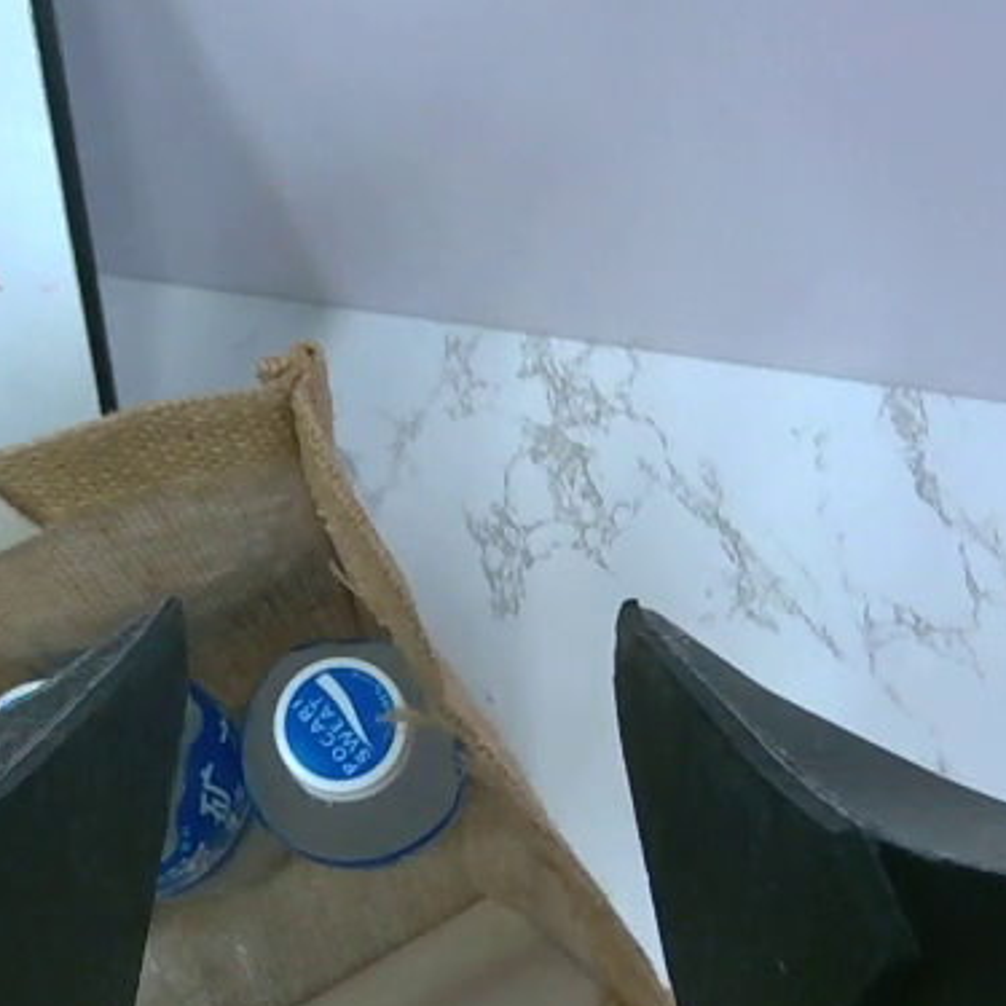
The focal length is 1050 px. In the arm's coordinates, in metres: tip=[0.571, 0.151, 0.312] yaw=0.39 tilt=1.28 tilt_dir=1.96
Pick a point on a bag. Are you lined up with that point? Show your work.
Bag: pixel (320, 953)
Where the gripper would land if it went straight down: (405, 742)
Offset right in the picture: about -0.034 m
Offset up in the picture: about -0.043 m
Picture right, in the arm's axes = (cos(yaw), sin(yaw)) = (cos(0.39), sin(0.39)) = (0.925, 0.380)
Picture up, in the arm's axes = (-sin(yaw), cos(yaw)) = (-0.380, 0.925)
Move = offset right * picture right + offset up * picture up = -0.034 * (0.925, 0.380) + (-0.043) * (-0.380, 0.925) = (-0.015, -0.053) m
New position = tip + move = (0.571, 0.151) + (-0.015, -0.053) = (0.556, 0.098) m
Distance to move = sqrt((-0.015)^2 + (-0.053)^2) = 0.055 m
Lined up (within 0.02 m)? 0.055 >= 0.02, so no
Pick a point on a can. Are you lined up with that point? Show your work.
Can: pixel (355, 779)
Where the gripper would land if it went straight down: (405, 742)
Offset right in the picture: about -0.012 m
Offset up in the picture: about -0.007 m
Picture right, in the arm's axes = (cos(yaw), sin(yaw)) = (cos(0.39), sin(0.39)) = (0.925, 0.380)
Picture up, in the arm's axes = (-sin(yaw), cos(yaw)) = (-0.380, 0.925)
Move = offset right * picture right + offset up * picture up = -0.012 * (0.925, 0.380) + (-0.007) * (-0.380, 0.925) = (-0.008, -0.011) m
New position = tip + move = (0.571, 0.151) + (-0.008, -0.011) = (0.563, 0.140) m
Distance to move = sqrt((-0.008)^2 + (-0.011)^2) = 0.014 m
Lined up (within 0.02 m)? 0.014 < 0.02, so yes
